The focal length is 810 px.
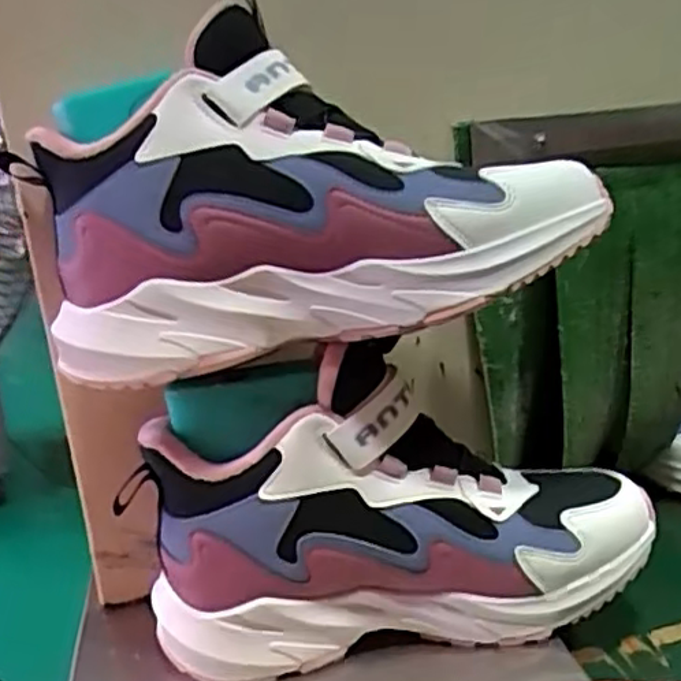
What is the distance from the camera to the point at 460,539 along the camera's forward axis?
375 millimetres

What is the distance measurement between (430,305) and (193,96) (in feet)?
0.452

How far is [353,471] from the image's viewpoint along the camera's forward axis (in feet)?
1.210

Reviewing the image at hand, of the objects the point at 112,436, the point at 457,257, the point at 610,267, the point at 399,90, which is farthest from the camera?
the point at 610,267

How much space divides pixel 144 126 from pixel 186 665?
0.250 m

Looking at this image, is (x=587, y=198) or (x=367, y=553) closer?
(x=587, y=198)

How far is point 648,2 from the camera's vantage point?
0.352 meters

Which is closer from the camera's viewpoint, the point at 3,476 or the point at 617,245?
the point at 617,245

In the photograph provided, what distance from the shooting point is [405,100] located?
0.383 metres

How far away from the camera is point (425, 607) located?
0.384 metres

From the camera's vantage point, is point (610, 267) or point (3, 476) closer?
point (610, 267)

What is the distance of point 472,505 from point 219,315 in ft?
0.485

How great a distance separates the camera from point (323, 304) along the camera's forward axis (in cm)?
34.1

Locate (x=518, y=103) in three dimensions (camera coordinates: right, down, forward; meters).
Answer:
(0.089, -0.118, 0.398)

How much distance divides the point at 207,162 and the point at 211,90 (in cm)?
3.1

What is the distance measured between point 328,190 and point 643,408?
28.6 cm

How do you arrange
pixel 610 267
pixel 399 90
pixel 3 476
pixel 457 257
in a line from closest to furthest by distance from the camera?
pixel 457 257 → pixel 399 90 → pixel 610 267 → pixel 3 476

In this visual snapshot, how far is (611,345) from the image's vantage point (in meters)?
0.485

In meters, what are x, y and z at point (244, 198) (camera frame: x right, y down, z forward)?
(-0.040, -0.059, 0.338)

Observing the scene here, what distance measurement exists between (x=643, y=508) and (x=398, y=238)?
194 millimetres

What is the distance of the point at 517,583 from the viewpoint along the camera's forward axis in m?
0.379

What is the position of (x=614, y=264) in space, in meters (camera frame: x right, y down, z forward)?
(0.160, -0.044, 0.466)

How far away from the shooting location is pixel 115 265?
34.5 cm
